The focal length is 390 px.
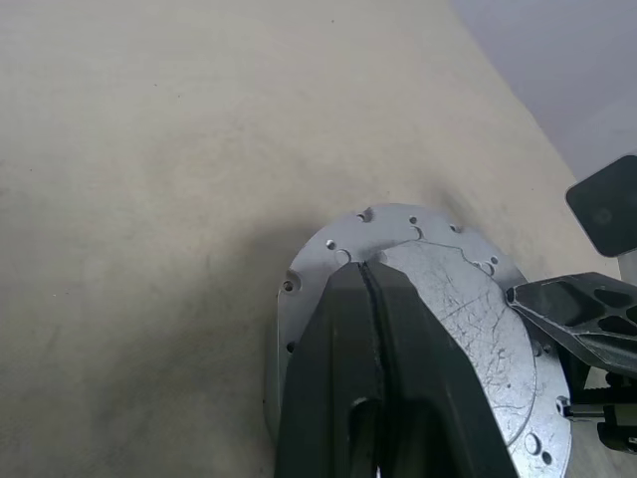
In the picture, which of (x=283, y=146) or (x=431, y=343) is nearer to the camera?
(x=431, y=343)

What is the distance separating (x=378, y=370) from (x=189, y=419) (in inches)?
2.62

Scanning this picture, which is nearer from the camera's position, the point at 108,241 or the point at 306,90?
the point at 108,241

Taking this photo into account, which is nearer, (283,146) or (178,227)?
(178,227)

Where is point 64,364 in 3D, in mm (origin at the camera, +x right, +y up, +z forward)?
(-63, -31, 95)

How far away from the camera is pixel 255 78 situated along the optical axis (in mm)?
193

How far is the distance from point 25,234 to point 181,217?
0.04m

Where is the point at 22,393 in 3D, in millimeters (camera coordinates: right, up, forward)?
(-68, -35, 88)

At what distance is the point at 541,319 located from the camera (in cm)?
12.2

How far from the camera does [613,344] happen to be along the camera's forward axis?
0.12m

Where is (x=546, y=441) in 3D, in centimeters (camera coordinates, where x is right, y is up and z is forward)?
(6.3, -5.6, 10.7)

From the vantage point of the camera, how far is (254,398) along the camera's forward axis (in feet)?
0.38

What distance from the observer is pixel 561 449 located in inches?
4.29

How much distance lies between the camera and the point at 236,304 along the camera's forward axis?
5.02 inches

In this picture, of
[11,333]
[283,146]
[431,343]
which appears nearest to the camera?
[431,343]

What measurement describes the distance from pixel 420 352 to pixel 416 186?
0.18 meters

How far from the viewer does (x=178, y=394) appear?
4.14 inches

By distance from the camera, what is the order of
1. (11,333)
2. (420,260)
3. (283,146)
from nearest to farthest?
(11,333), (420,260), (283,146)

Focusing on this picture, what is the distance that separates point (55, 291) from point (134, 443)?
1.74 inches

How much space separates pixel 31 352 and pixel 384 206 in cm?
10.4

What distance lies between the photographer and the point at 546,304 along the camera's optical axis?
125mm

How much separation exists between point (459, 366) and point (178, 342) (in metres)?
0.08

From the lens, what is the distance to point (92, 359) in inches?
3.89
